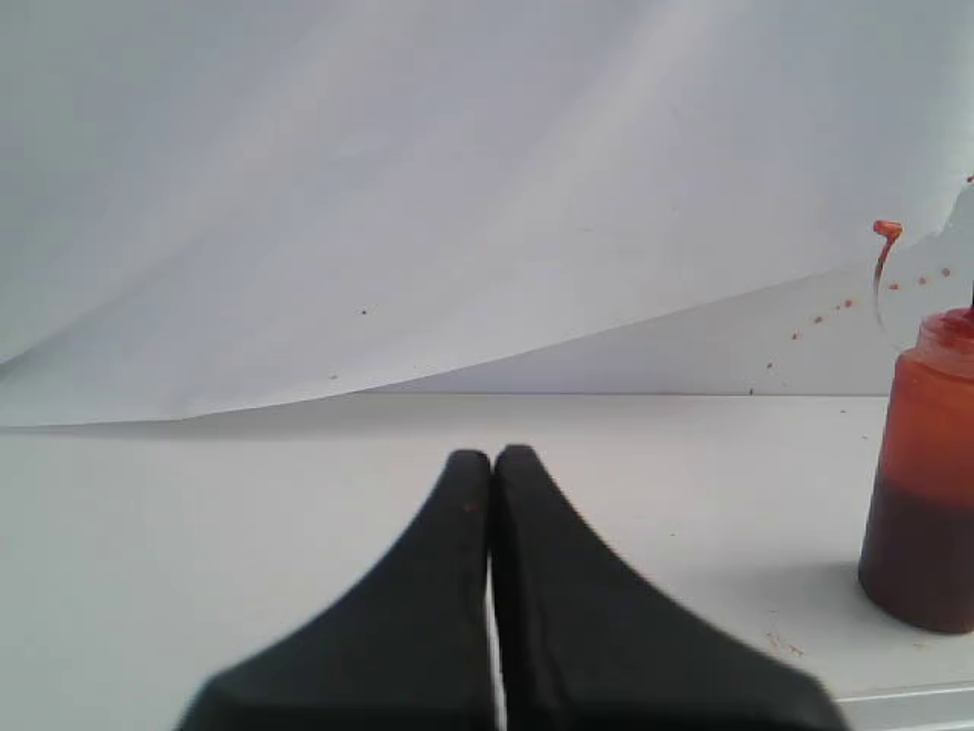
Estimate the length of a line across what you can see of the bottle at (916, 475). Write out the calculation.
Real size ≈ 15.8 cm
Edges: (916, 343), (916, 625)
Apparent size = 625 - 343 = 282 px
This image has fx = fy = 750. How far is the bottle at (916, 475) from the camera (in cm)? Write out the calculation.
Depth = focal length · real size / apparent size = 750 · 15.8 / 282 = 42.0 cm
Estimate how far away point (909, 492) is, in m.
0.405
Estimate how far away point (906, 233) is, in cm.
58.6
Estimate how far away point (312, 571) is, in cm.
47.0
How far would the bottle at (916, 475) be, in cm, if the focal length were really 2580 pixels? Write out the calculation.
Depth = focal length · real size / apparent size = 2580 · 15.8 / 282 = 144.6 cm
